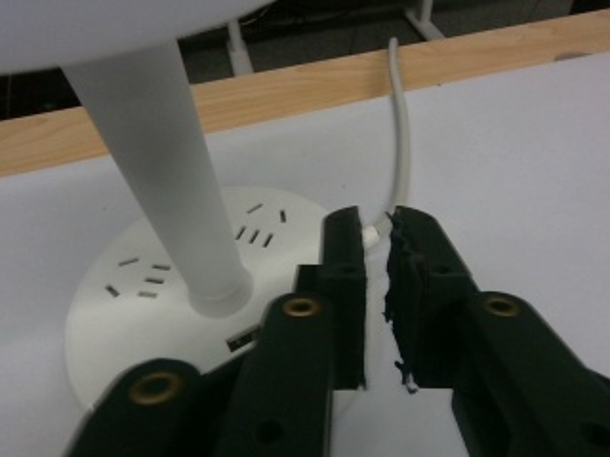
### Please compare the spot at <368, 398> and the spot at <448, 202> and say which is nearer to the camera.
The spot at <368, 398>

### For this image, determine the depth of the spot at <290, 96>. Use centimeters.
32.6 cm

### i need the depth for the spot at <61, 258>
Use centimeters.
21.7 cm

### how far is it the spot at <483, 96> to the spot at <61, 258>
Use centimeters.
27.6 cm

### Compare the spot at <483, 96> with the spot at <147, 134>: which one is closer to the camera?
The spot at <147, 134>

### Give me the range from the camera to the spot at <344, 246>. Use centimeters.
9.1 cm

